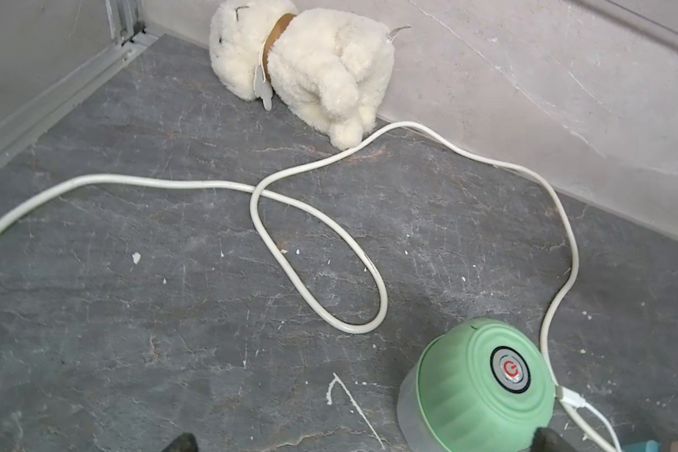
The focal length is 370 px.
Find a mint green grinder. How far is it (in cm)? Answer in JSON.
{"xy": [480, 390], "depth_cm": 23.1}
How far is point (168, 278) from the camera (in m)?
0.33
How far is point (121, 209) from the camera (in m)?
0.35
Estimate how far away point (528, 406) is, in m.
0.23
